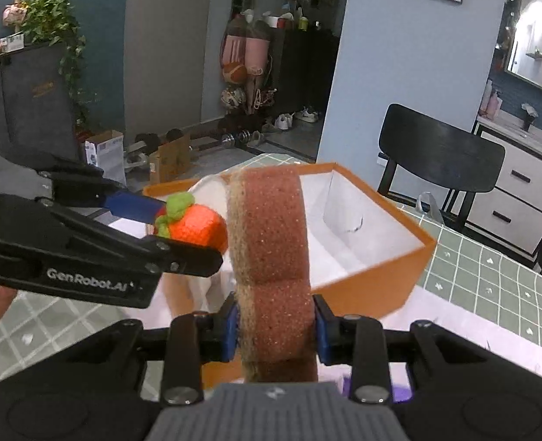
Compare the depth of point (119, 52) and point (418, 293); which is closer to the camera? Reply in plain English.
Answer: Should be point (418, 293).
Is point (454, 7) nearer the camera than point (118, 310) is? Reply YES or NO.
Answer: NO
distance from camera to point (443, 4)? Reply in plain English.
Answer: About 1.30 meters.
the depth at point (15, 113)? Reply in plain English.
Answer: About 1.15 meters from the camera.
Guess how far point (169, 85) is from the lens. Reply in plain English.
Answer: Roughly 2.27 meters from the viewpoint.
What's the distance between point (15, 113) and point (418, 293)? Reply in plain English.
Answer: Estimated: 1.74 meters.
